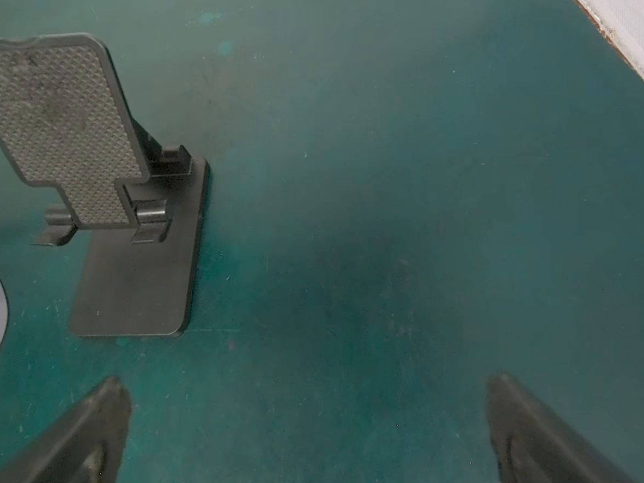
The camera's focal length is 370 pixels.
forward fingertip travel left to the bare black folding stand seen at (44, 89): 0.101m
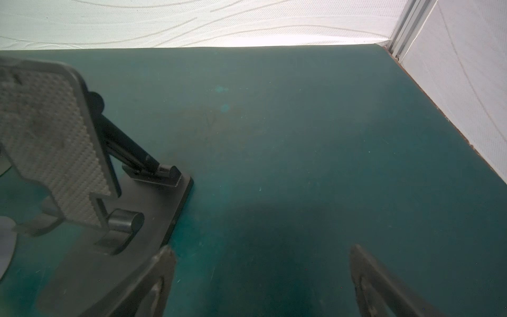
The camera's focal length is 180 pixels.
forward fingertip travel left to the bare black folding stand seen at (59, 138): 0.026m
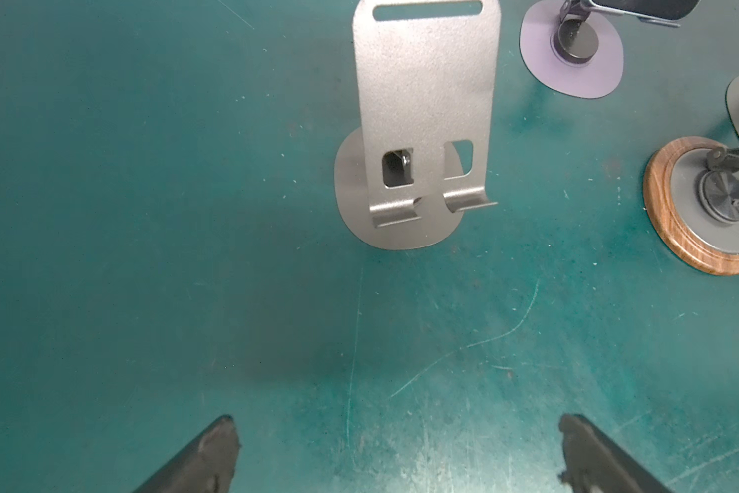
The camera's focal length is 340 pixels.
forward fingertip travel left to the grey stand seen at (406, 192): 0.087m
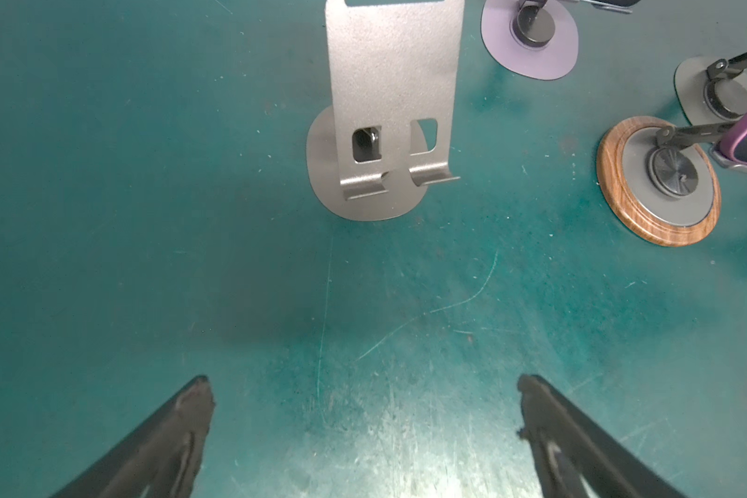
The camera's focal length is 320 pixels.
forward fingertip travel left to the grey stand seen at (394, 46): 0.085m
